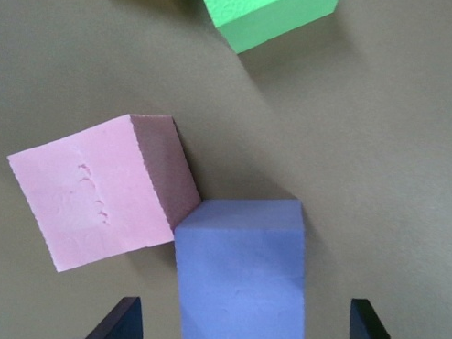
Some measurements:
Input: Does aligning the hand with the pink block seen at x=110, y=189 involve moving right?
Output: Nope.
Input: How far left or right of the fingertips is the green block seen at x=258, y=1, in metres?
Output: 0.006 m right.
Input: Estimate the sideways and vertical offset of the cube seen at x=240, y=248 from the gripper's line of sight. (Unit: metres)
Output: 0.003 m left and 0.032 m up.
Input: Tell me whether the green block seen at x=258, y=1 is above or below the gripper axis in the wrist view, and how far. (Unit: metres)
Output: 0.138 m up.
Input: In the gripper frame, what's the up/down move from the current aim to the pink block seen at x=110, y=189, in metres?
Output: 0.060 m up.
